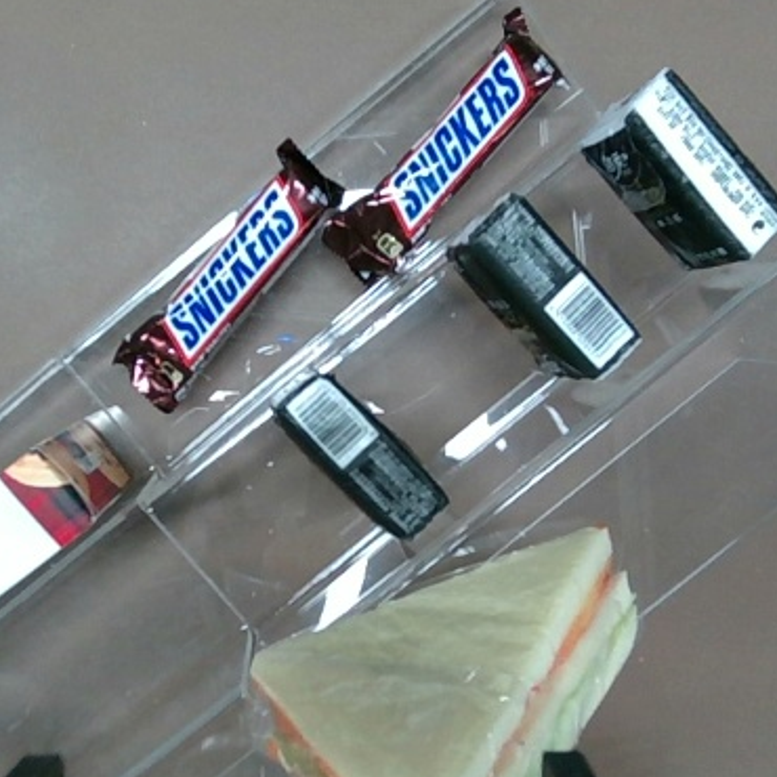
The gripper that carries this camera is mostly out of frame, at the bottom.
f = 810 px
Relative to my gripper, is the sandwich seen at <458, 712> on the left or the right?
[A] right
[B] left
Answer:
A
Estimate the distance between the camera and the sandwich seen at <458, 712>.
[A] 47.6 centimeters
[B] 23.6 centimeters
[C] 96.0 centimeters
[D] 193.5 centimeters
Answer:
B
